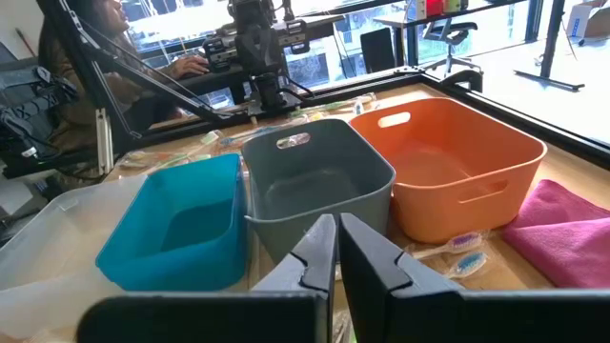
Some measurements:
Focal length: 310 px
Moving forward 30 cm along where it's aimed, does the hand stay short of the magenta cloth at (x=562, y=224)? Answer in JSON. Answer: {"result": false}
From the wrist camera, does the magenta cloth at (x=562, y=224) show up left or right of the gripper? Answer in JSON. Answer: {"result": "right"}
